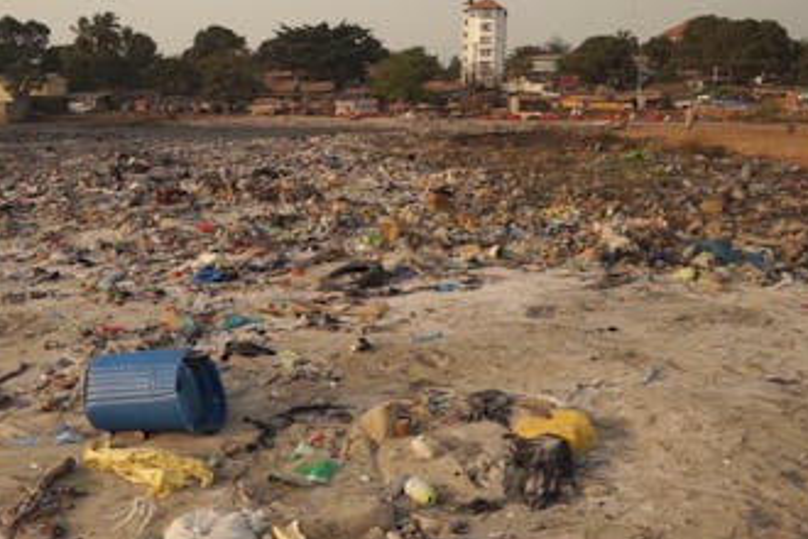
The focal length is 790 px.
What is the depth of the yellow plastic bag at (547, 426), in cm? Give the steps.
Edge pixels: (513, 417), (596, 439)
Real size ~ 39.3 cm
Apparent size = sqrt((596 - 513)**2 + (439 - 417)**2) = 86 px
Distance = focal length * real size / apparent size = 790 * 39.3 / 86 = 361.0 cm
